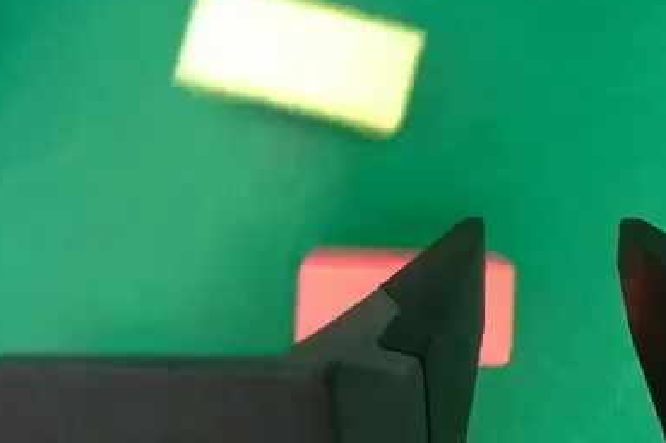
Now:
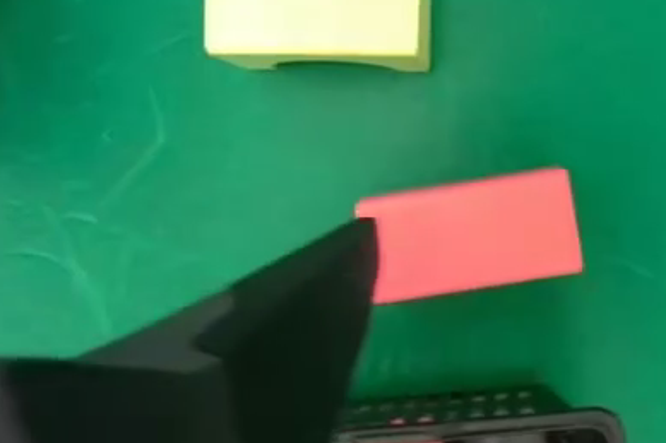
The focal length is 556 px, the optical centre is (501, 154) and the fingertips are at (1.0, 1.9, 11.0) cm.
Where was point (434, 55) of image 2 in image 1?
[402, 127]
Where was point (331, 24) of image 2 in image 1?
[317, 80]
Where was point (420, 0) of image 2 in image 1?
[408, 77]
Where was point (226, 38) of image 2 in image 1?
[204, 70]
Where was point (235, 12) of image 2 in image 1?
[221, 46]
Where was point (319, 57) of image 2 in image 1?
[297, 109]
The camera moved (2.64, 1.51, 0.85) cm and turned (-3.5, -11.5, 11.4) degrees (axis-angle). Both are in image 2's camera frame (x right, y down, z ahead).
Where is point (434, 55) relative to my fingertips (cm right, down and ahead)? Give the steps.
Match in image 1: (402, 127)
Lens distortion: small
Corrected for the turn = (402, 127) rotated by (3.5, 11.5, -11.4) degrees = (507, 103)
Parallax in x = 507 - 434 = 73 px
Pixels from centre = 507 - 501 = 6 px
Depth = (focal length · move right - pixels from centre · move ahead) / parallax = (556 · 2.64 - 6 · 0.85) / 73 = (1467.84 - 5.1) / 73 = 1462.74 / 73 = 20.0 cm
Right of the camera = (x - centre x) · depth / focal length = (434 - 501) · 20.0 / 556 = -2.4 cm
Down from the camera = (y - centre y) · depth / focal length = (55 - 154) · 20.0 / 556 = -3.6 cm
From the fingertips = (right, down, depth) - fingertips = (-2.4, -3.6, 20.0) - (1.0, 1.9, 11.0) = (-3.4, -5.5, 9.0) cm
Would the fingertips close on that exact spot? no
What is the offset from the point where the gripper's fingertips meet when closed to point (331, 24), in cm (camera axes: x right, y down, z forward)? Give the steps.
Match in image 1: (317, 80)
Lens distortion: small
Corrected for the turn = (317, 80) rotated by (3.5, 11.5, -11.4) degrees = (419, 75)
Parallax in x = 419 - 331 = 88 px
Pixels from centre = 419 - 501 = -82 px
Depth = (focal length · move right - pixels from centre · move ahead) / parallax = (556 · 2.64 - (-82) · 0.85) / 88 = (1467.84 - (-69.7)) / 88 = 1537.54 / 88 = 17.5 cm
Right of the camera = (x - centre x) · depth / focal length = (331 - 501) · 17.5 / 556 = -5.4 cm
Down from the camera = (y - centre y) · depth / focal length = (24 - 154) · 17.5 / 556 = -4.1 cm
From the fingertips = (right, down, depth) - fingertips = (-5.4, -4.1, 17.5) - (1.0, 1.9, 11.0) = (-6.4, -6.0, 6.5) cm
Would the fingertips close on that exact spot? no
